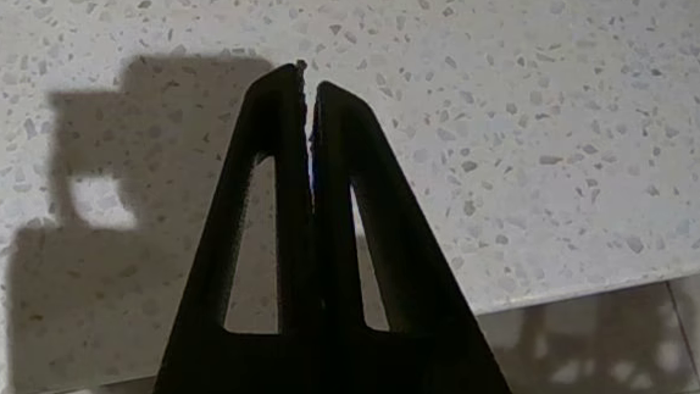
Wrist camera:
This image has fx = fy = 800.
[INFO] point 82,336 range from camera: 23.0cm
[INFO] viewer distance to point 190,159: 24.9cm
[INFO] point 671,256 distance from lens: 26.8cm
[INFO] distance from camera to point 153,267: 23.9cm
